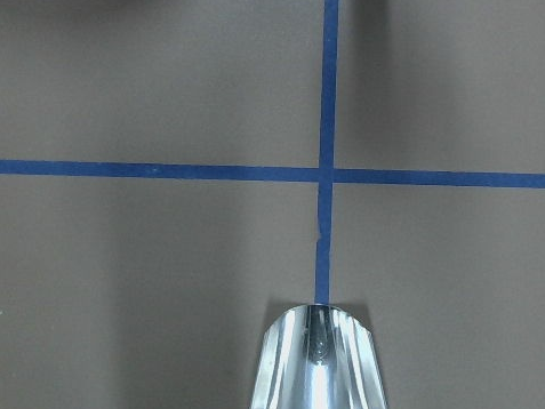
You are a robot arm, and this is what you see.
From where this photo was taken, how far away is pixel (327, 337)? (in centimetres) ~35cm
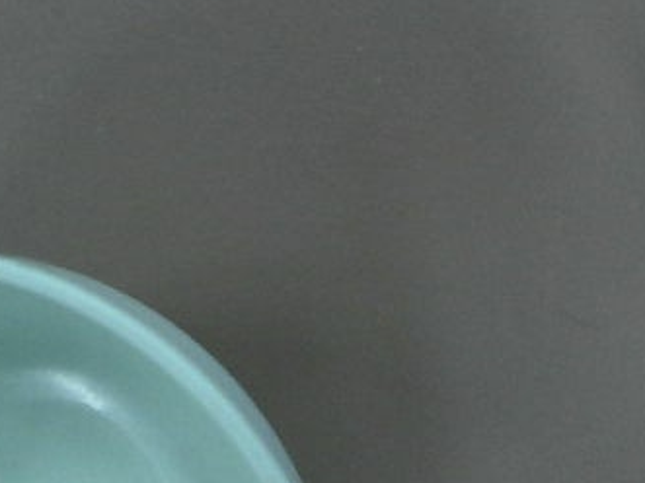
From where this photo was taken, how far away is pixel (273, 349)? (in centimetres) ~20cm
